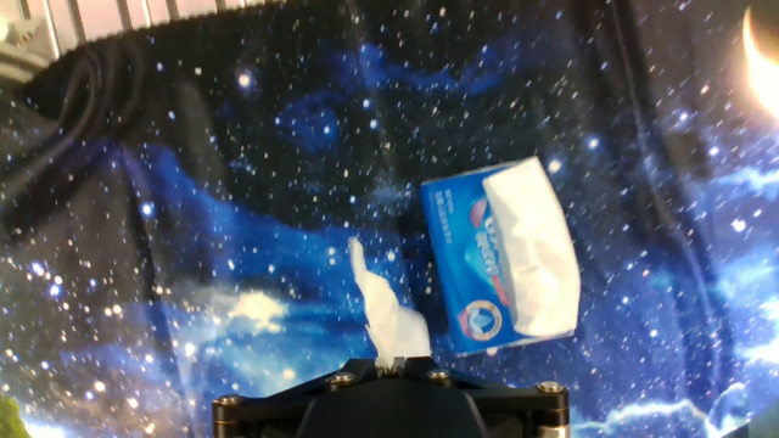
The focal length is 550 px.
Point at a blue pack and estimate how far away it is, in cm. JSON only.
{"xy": [458, 214], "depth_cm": 41.6}
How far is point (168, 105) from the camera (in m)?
0.455
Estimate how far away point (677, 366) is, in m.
0.475
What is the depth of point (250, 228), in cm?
46.2
